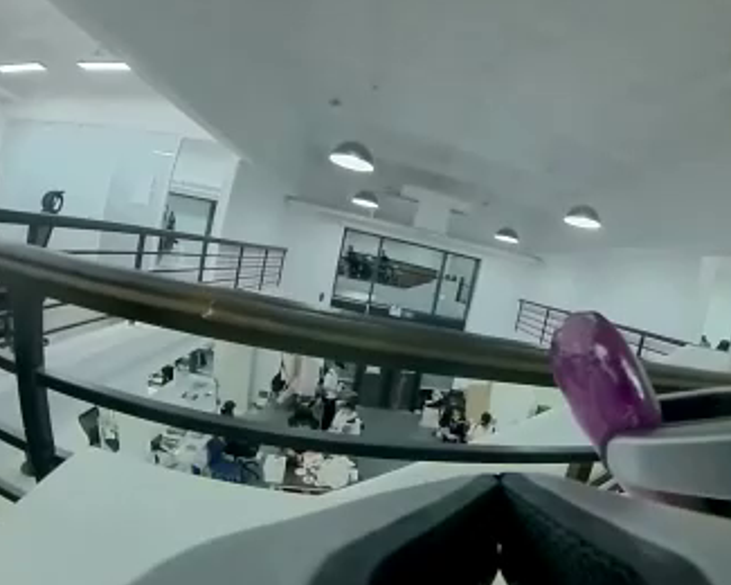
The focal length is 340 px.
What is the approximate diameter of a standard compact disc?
About 12 centimetres
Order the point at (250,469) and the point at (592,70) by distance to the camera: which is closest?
The point at (592,70), I think.
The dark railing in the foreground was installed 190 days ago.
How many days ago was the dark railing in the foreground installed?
The dark railing was installed 190 days ago.
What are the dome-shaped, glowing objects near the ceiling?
Ceiling lamps
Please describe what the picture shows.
A gripper with a shiny purple object at its side is seen beside a dark railing on an upper level, overlooking a bright indoor space where people are gathered around tables below.
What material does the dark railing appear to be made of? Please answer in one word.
Metal
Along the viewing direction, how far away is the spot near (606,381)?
Somewhere near 0.13 m.
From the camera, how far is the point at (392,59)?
Depth: 3.83 m.
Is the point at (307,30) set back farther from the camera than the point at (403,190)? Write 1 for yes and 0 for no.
0
